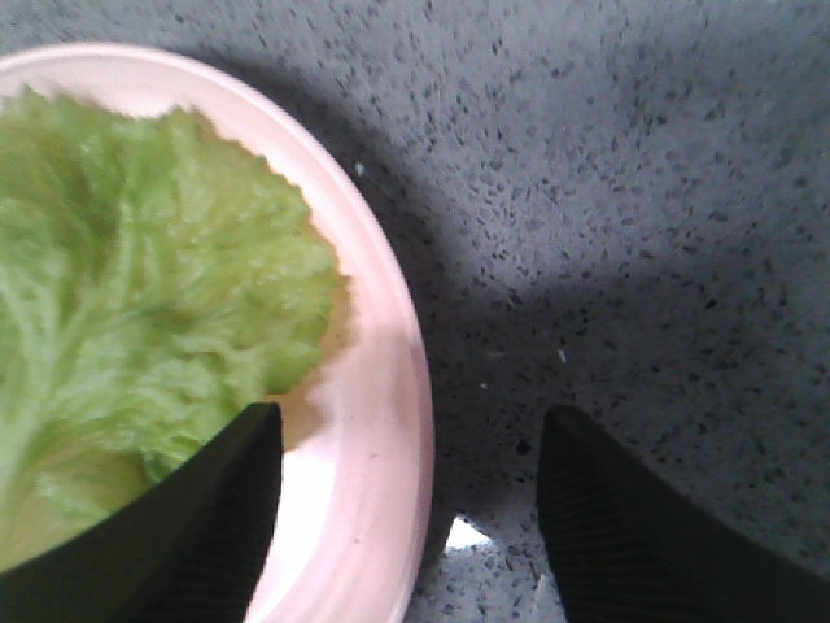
1. How should I move, left or right, to get my gripper in line with the pink plate at <346, 548>?
Left
2. Along the viewing direction, how far away is the pink plate at <346, 548>? A rough figure will do.
Approx. 16 cm
3. How far should the fingers shift up or down, in the wrist frame, to be in line with the pink plate at <346, 548>? A rough figure will do.
Down: 5 cm
